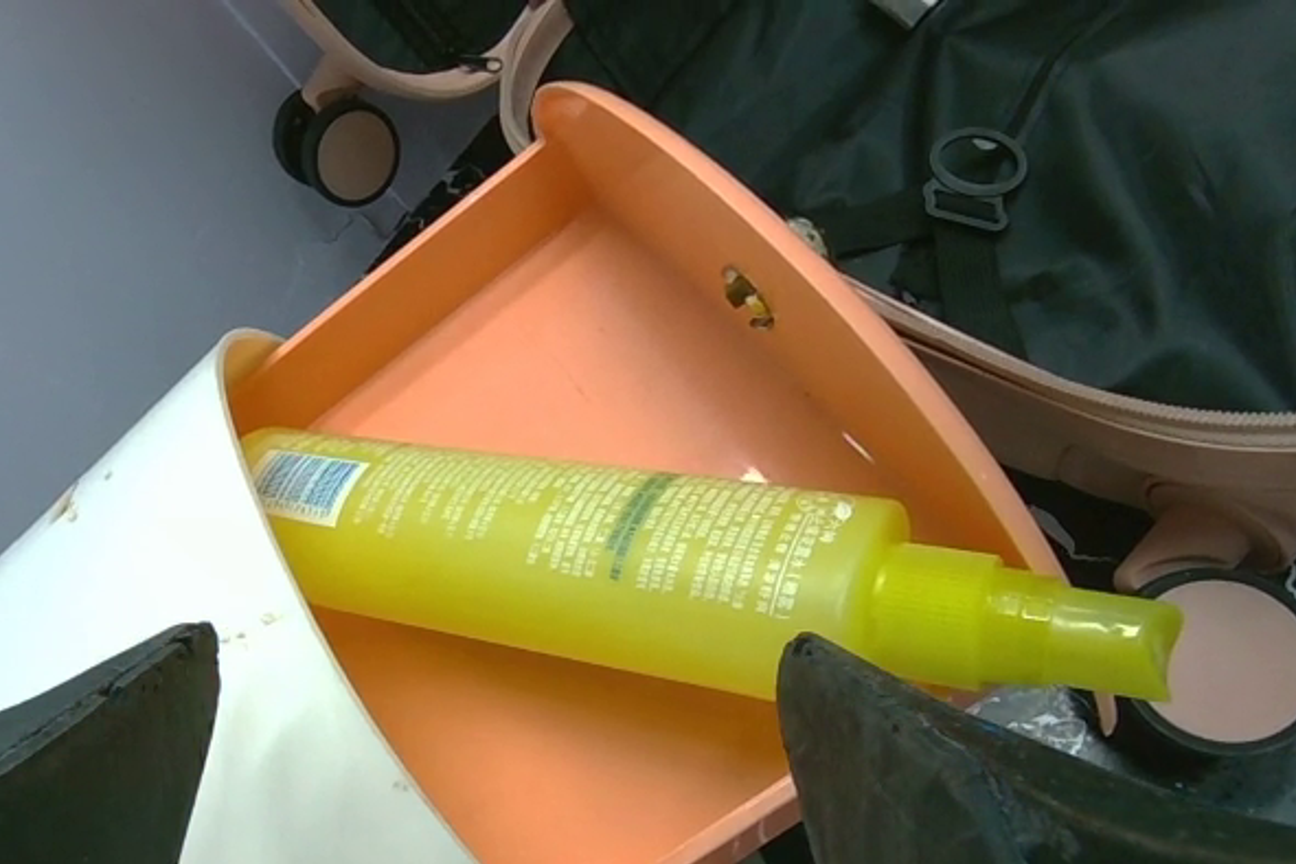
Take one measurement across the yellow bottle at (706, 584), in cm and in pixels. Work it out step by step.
Real span: about 3.8 cm
Opposite edges: (694, 682), (719, 480)
Apparent span = sqrt((719 - 694)^2 + (682 - 480)^2) = 204 px
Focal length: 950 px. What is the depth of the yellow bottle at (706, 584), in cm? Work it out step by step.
Depth = focal length * real span / apparent span = 950 * 3.8 / 204 = 17.7 cm
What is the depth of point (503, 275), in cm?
28.7
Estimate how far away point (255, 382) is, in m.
0.278
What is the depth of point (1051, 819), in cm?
7.8
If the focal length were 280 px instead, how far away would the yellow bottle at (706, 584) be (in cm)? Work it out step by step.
Depth = focal length * real span / apparent span = 280 * 3.8 / 204 = 5.2 cm
